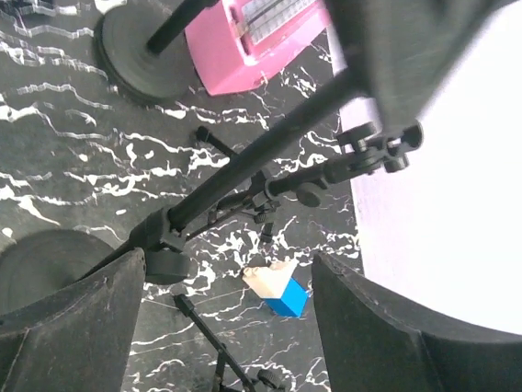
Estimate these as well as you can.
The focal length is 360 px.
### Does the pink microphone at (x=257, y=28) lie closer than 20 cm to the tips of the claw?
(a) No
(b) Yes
a

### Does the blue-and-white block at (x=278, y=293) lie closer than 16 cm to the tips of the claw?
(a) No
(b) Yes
a

